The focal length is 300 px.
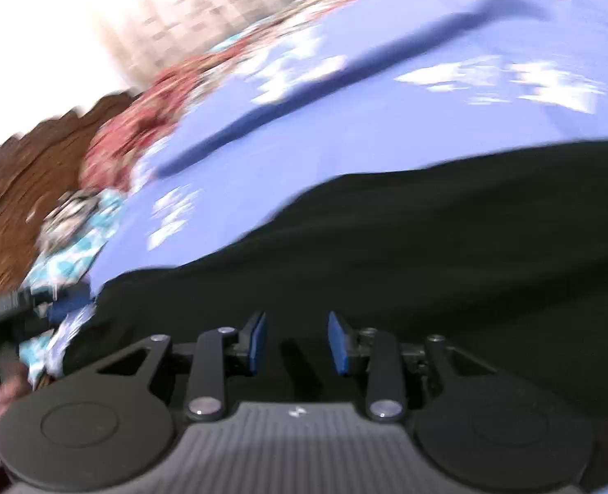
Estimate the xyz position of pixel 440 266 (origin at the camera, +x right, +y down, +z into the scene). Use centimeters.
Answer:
(7.7, 1.1, 16.1)

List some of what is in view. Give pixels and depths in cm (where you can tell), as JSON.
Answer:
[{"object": "carved wooden headboard", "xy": [23, 179]}, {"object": "pants", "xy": [425, 236], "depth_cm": 17.7}]

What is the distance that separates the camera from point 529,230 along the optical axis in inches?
5.42

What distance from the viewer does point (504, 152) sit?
0.178 m

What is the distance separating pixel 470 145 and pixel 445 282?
127 mm

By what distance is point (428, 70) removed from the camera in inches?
13.10

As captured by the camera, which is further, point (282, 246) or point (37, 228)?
point (37, 228)

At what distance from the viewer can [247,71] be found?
0.598 m

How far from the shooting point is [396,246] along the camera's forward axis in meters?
0.185

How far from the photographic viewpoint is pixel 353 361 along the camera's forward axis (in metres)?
0.089

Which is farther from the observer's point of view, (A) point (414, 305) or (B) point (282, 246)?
(B) point (282, 246)

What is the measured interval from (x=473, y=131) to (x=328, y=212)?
0.470ft

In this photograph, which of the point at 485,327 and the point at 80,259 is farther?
the point at 80,259

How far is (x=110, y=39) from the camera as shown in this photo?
44.49 inches

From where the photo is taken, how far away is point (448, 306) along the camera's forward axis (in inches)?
5.71

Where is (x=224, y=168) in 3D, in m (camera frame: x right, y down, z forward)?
(-0.140, -0.139, 0.519)

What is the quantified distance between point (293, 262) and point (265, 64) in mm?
537

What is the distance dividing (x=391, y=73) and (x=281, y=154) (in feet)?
0.676
